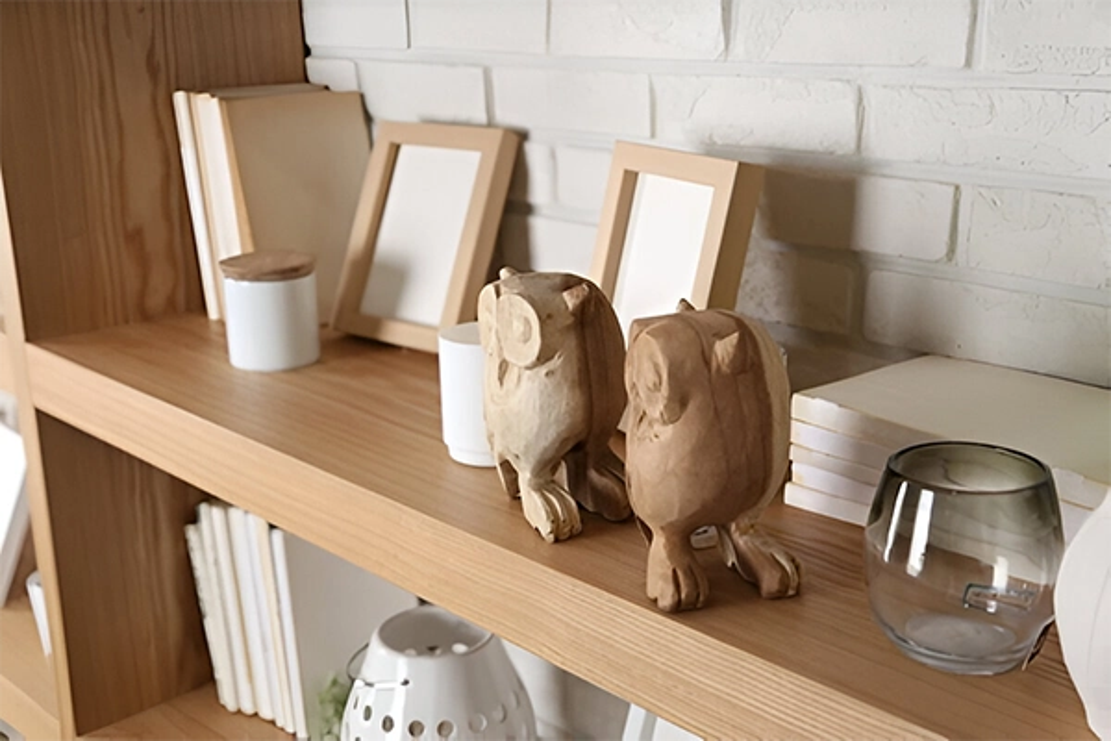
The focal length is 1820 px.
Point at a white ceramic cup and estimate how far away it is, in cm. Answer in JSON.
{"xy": [463, 395], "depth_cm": 114.0}
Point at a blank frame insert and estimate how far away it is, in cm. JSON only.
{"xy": [424, 230], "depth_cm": 139.7}
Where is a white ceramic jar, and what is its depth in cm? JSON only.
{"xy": [271, 310], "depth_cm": 132.3}
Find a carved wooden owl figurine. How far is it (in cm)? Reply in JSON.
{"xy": [708, 447], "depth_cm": 94.1}
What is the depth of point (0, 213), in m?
1.394
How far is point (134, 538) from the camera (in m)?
1.540
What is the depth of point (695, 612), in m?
0.972
